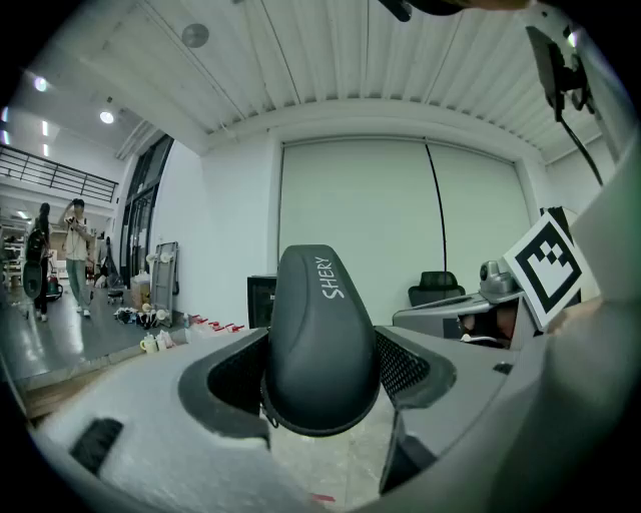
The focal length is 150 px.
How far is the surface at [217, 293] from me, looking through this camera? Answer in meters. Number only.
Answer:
1.47
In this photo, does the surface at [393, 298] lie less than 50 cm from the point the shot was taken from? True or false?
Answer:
False
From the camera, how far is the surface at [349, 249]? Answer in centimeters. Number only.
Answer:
142
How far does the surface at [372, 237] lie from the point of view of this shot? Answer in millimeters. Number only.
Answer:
1385
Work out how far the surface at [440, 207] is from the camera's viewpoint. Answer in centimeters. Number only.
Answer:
125
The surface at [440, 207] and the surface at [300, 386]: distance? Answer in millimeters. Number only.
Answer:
1773
